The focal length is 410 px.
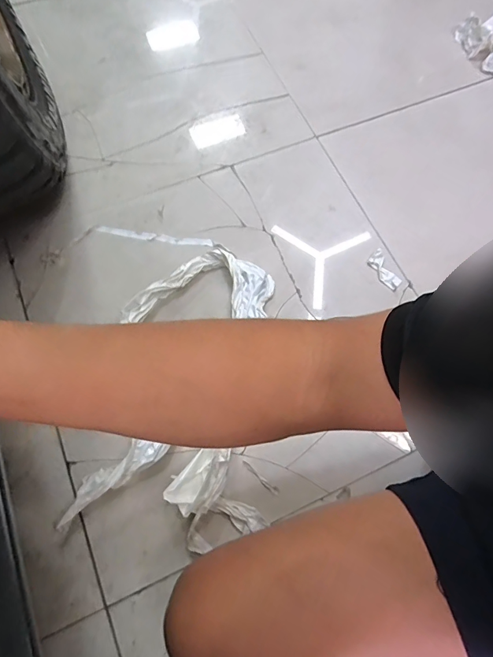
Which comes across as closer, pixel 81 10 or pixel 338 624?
pixel 338 624

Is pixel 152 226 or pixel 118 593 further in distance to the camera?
pixel 152 226

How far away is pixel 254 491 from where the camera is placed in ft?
1.895

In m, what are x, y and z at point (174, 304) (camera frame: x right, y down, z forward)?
(-0.115, -0.040, 0.683)

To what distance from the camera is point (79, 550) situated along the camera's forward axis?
0.564 meters

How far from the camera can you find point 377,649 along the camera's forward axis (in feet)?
1.268

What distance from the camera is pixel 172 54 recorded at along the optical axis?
2.977 ft

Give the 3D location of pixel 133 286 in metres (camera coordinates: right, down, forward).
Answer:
(-0.186, -0.069, 0.701)

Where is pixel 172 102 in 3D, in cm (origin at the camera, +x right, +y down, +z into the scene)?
(-14.3, -44.7, 83.3)

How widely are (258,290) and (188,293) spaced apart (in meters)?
0.119

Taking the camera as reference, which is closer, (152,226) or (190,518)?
(190,518)

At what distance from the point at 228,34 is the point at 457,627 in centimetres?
107.9

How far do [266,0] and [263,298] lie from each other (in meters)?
0.908

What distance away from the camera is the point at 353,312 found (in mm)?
670

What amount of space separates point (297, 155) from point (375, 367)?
0.644 m

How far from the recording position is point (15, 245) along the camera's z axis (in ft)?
2.441

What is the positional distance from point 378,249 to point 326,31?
68.3 cm

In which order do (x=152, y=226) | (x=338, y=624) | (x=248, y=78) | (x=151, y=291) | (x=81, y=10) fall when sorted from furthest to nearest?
1. (x=81, y=10)
2. (x=248, y=78)
3. (x=152, y=226)
4. (x=151, y=291)
5. (x=338, y=624)

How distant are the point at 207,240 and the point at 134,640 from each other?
23.37 inches

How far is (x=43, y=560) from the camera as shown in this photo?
0.558 meters

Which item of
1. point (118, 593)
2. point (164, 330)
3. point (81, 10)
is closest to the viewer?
point (164, 330)

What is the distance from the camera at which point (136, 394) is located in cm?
24.3

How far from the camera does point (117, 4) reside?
0.935 meters
